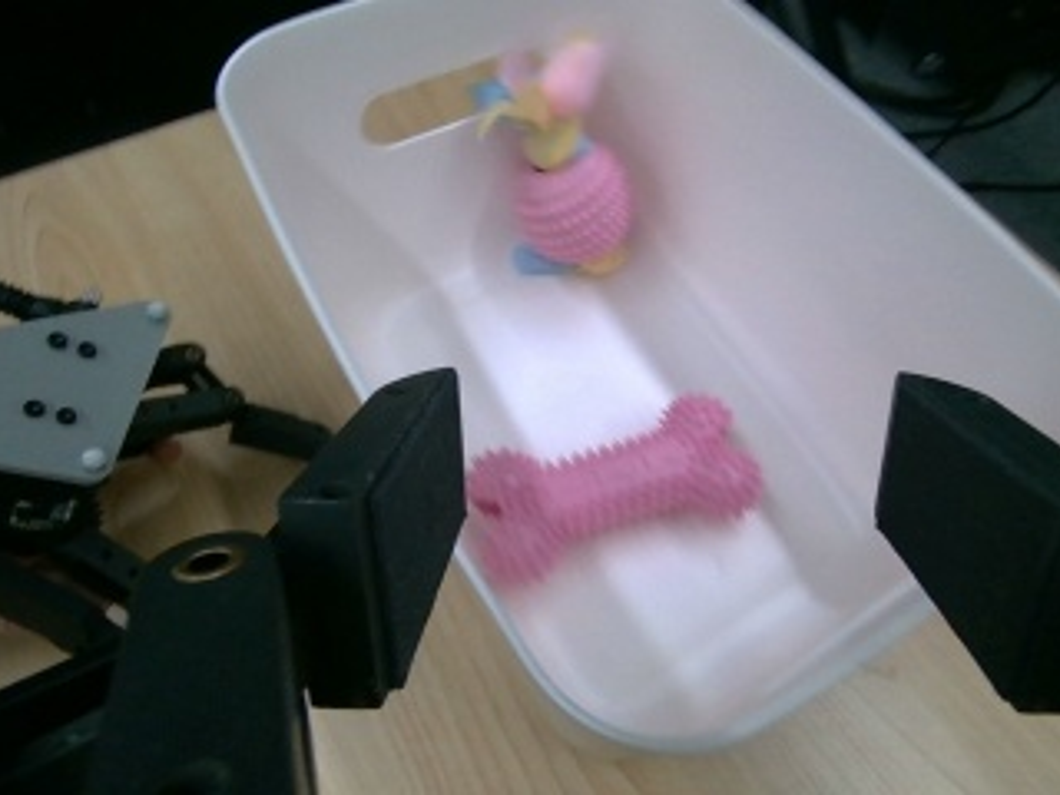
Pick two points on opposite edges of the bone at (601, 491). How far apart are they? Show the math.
True size ~ 11.1 cm
Edges: (475, 528), (746, 450)
Apparent size = sqrt((746 - 475)**2 + (528 - 450)**2) = 282 px
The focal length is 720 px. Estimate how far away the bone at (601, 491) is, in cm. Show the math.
Depth = focal length * true size / apparent size = 720 * 11.1 / 282 = 28.3 cm
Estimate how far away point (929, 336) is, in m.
0.249
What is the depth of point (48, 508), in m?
0.220
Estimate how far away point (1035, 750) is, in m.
0.280
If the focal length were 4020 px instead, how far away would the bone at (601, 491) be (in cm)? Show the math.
Depth = focal length * true size / apparent size = 4020 * 11.1 / 282 = 158.2 cm
